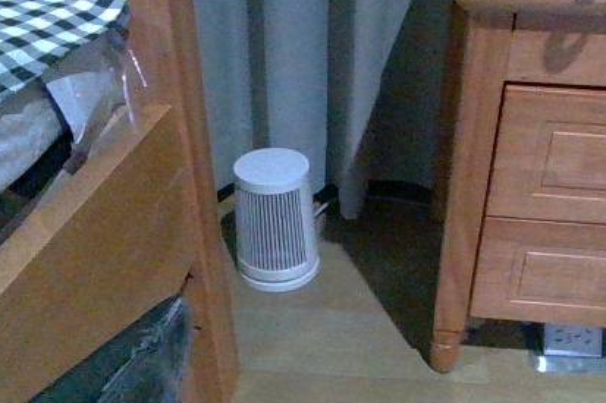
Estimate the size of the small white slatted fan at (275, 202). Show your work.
True span ≈ 22.2 cm
Endpoints: (273, 148), (280, 290)
Span in the image = √((280 − 273)² + (290 − 148)²) = 142 px
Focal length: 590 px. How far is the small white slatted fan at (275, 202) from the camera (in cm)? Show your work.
Depth = focal length × true span / span in the image = 590 × 22.2 / 142 = 92.2 cm
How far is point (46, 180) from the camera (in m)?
0.385
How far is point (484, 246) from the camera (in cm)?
65.7
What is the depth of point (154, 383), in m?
0.084
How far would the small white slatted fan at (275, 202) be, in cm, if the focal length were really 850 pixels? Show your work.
Depth = focal length × true span / span in the image = 850 × 22.2 / 142 = 132.9 cm
